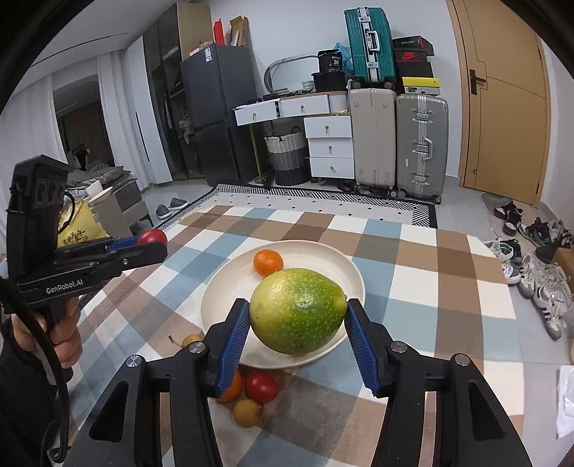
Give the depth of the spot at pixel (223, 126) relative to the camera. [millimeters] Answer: around 1987 millimeters
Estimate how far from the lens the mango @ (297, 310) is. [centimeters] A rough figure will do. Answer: around 10 centimeters
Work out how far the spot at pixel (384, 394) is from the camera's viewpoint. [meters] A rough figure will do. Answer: around 0.06 meters
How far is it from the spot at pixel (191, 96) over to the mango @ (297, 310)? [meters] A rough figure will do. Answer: around 2.61 meters
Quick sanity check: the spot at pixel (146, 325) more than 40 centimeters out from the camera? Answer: no
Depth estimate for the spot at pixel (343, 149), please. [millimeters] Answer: around 1636 millimeters
